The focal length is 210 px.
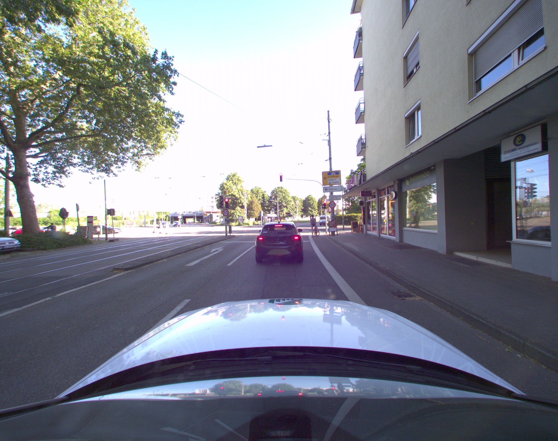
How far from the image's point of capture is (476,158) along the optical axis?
272 inches

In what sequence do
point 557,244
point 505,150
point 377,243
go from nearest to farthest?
1. point 557,244
2. point 505,150
3. point 377,243

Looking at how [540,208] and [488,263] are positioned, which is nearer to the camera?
[540,208]

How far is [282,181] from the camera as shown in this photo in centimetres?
2084

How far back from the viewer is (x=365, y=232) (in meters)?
16.8

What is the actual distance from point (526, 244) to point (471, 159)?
139 inches

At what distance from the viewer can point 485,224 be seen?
7.18 metres

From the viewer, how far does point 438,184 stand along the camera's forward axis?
728 cm

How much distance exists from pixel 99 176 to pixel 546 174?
32.6 meters

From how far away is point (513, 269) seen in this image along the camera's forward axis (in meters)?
4.83

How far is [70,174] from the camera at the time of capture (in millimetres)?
19004

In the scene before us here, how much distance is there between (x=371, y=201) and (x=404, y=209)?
4741mm

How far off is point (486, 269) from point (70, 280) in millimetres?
10348

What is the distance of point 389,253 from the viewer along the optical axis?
770cm

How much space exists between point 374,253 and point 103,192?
76.5 ft

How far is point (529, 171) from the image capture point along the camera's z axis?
4.90m

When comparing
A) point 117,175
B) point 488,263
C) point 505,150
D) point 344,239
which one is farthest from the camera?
point 117,175

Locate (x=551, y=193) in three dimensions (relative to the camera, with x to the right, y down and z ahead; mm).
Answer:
(5144, -495, 4001)

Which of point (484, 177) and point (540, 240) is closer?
point (540, 240)

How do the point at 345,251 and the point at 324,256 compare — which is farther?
the point at 345,251

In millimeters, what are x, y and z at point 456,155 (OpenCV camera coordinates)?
(5556, -2017, 6662)

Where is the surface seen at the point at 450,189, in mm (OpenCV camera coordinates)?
(5609, -971, 7003)

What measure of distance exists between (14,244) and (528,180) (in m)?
21.9
